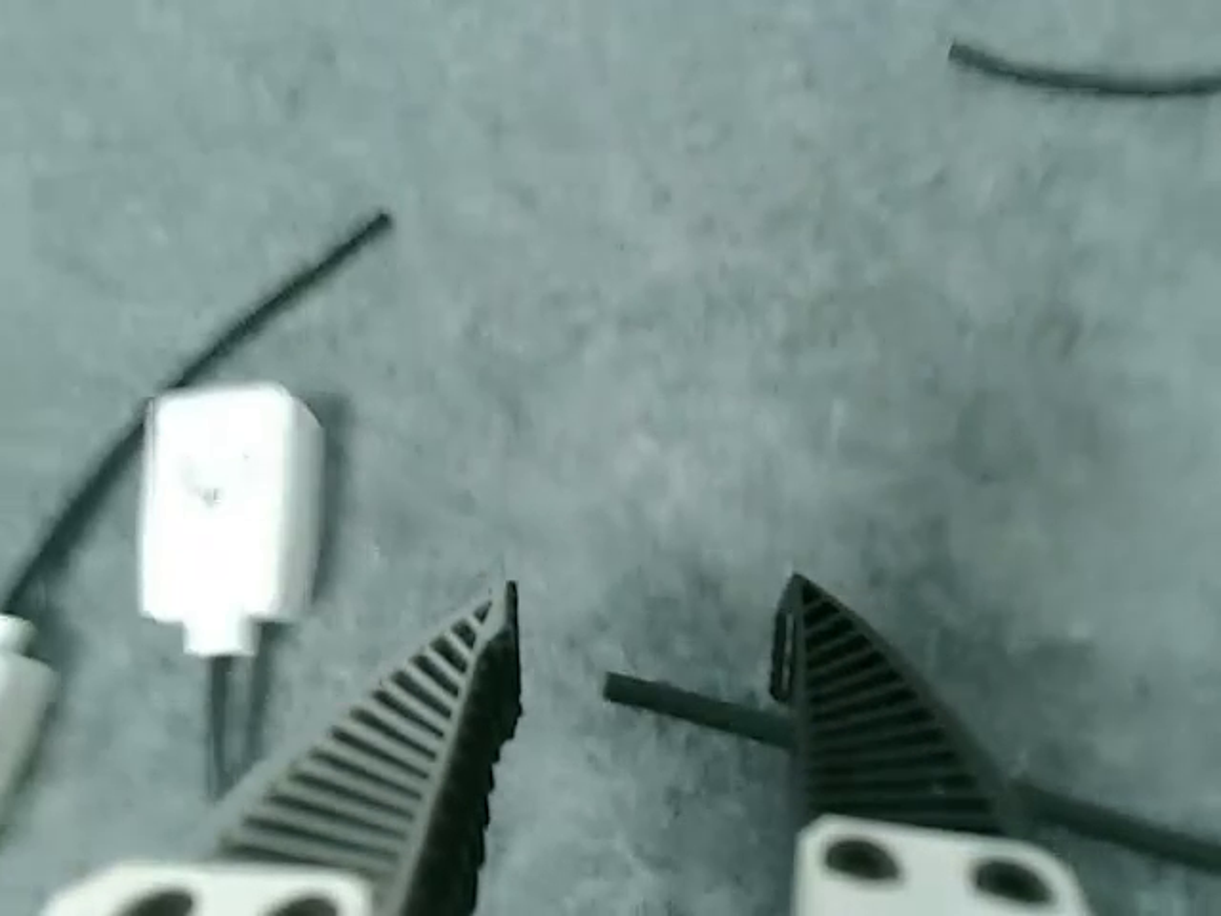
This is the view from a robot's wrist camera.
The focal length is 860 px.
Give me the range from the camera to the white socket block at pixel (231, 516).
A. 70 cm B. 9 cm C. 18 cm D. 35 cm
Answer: C
